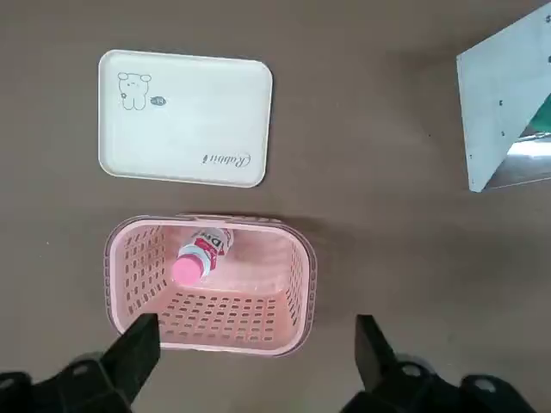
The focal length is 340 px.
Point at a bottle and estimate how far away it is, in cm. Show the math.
Pixel: (209, 244)
Edges: (189, 242), (215, 267)
Span in the image = sqrt((215 - 189)^2 + (267 - 242)^2) = 36 px
Actual span ≈ 5.2 cm
Distance = focal length * actual span / span in the image = 340 * 5.2 / 36 = 49.1 cm
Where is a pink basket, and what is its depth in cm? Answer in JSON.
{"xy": [251, 307], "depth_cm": 61.6}
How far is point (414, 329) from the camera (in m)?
0.656
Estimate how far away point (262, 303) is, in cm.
62.8
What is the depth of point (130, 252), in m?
0.507
